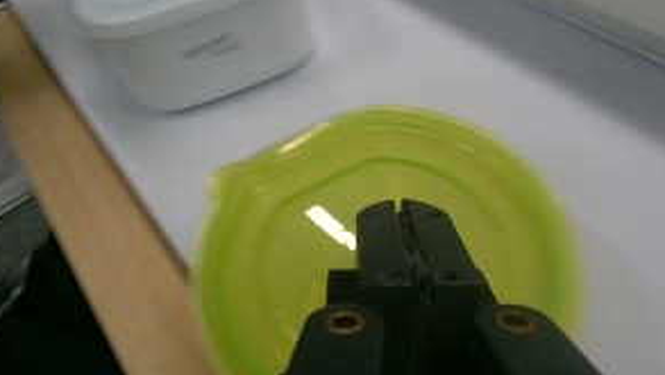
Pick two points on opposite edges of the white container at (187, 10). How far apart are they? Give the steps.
Actual span ≈ 10.6 cm
Opposite edges: (82, 26), (307, 26)
Apparent span = 307 - 82 = 225 px
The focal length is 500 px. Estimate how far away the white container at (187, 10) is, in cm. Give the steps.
Distance from the camera = focal length · actual span / apparent span = 500 · 10.6 / 225 = 23.6 cm
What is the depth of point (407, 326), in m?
0.078
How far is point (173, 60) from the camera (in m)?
0.241
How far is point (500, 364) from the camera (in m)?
0.062
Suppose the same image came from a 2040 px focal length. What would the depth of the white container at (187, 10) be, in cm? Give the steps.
Distance from the camera = focal length · actual span / apparent span = 2040 · 10.6 / 225 = 96.1 cm
